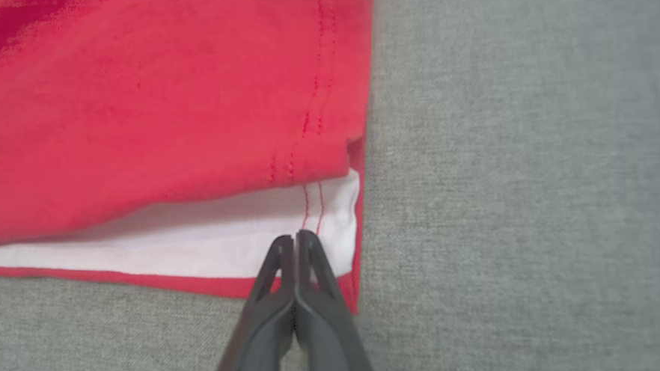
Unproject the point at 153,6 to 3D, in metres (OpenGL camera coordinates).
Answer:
(-0.069, 0.070, -0.142)

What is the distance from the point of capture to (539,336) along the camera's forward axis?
0.293ft

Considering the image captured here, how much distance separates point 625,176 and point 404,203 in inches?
2.15

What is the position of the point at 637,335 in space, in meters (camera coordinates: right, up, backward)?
(0.070, -0.034, -0.087)

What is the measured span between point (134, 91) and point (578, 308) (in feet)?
0.499

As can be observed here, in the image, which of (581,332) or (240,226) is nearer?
(581,332)

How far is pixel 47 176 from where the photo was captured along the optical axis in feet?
0.408

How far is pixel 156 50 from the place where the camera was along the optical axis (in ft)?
0.446

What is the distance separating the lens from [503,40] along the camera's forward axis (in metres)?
0.119

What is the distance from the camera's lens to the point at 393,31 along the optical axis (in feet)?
0.414

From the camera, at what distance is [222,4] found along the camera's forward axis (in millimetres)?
135

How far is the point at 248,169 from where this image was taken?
0.106m

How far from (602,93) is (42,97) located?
0.188m

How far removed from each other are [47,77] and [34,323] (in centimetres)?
9.5

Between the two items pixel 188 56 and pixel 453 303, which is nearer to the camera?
pixel 453 303

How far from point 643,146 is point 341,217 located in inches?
3.10

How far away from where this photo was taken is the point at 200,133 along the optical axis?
0.122 metres

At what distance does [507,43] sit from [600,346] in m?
0.085

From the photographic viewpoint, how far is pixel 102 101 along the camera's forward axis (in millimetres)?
133

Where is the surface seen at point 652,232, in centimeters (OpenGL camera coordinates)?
(7.7, -1.1, -9.4)

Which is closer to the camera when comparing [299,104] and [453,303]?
[453,303]
